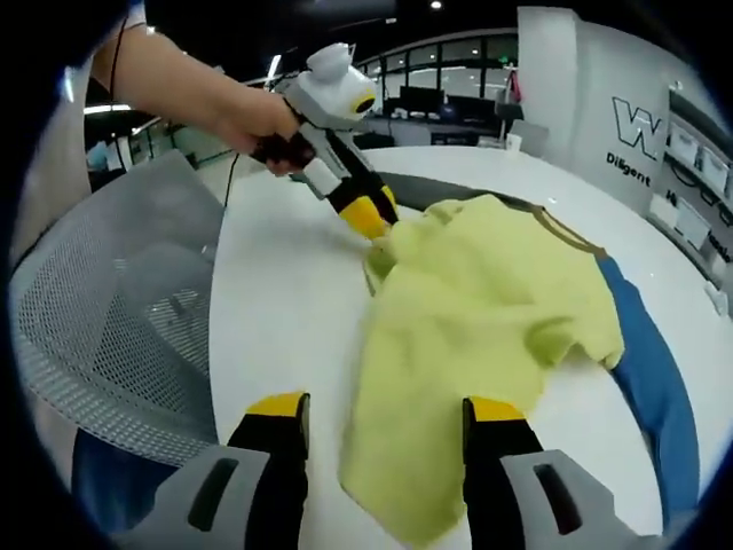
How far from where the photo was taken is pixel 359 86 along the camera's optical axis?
0.156 m

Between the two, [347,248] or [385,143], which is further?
[385,143]

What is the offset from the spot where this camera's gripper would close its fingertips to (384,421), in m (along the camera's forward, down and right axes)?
(-0.011, 0.017, -0.009)

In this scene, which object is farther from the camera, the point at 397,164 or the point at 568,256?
the point at 397,164

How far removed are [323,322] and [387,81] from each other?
20.324ft

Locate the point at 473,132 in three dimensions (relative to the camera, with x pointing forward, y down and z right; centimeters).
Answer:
(197.7, -157.9, 95.2)

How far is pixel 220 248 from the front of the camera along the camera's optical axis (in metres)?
0.259

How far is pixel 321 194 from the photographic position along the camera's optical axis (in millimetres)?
200

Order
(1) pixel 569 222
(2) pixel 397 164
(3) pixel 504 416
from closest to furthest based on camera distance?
(3) pixel 504 416
(1) pixel 569 222
(2) pixel 397 164

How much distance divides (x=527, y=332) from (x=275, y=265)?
229mm

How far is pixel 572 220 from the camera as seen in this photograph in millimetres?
318

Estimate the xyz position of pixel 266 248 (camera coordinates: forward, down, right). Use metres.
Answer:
(0.248, -0.044, -0.128)

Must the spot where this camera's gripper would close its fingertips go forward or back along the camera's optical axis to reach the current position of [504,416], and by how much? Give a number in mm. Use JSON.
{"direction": "back", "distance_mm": 50}

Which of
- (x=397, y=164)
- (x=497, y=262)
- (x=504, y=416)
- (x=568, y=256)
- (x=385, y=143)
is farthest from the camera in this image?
(x=385, y=143)

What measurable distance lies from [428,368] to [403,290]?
2.42 inches

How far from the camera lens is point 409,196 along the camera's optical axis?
1.105ft

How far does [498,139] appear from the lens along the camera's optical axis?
2013 millimetres

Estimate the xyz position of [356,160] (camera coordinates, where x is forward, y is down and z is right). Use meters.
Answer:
(0.218, -0.126, -0.023)

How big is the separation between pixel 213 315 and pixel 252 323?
4.7 centimetres

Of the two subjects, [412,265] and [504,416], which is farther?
[412,265]

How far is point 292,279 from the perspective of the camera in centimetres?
20.7

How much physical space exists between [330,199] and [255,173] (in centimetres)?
48.1

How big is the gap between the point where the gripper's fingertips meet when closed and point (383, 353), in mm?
26

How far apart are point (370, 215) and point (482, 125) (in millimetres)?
2780

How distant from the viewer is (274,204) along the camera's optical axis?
13.49 inches

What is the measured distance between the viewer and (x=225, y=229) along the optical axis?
296 millimetres

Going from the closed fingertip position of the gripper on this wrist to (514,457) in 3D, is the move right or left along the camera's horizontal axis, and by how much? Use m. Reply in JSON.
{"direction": "right", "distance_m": 0.030}
